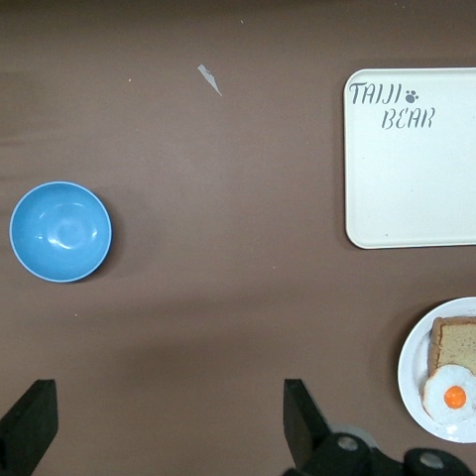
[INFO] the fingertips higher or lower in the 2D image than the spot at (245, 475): Higher.
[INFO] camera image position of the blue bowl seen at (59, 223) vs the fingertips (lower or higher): Higher.
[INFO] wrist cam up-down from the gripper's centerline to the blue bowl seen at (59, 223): Up by 5.5 centimeters.
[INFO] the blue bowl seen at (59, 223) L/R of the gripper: Left.
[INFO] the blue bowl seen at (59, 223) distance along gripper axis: 38.6 centimeters.
